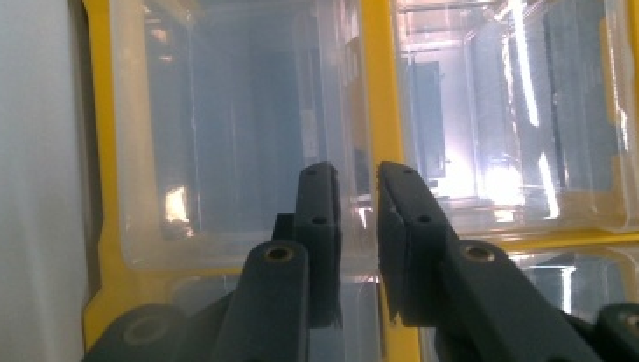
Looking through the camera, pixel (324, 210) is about 0.081m away.
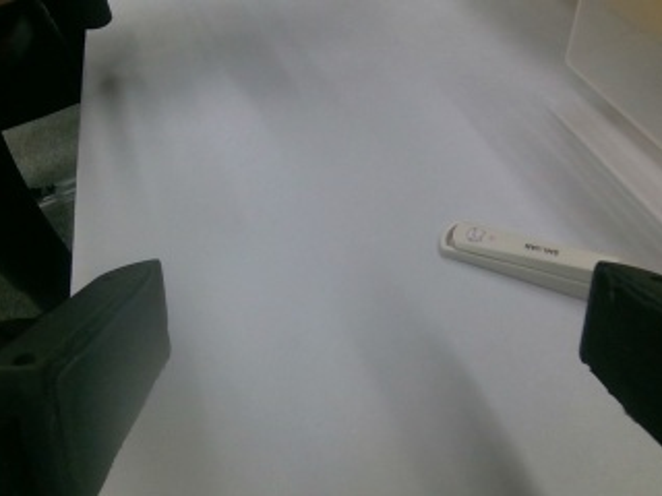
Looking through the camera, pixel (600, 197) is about 0.187m away.
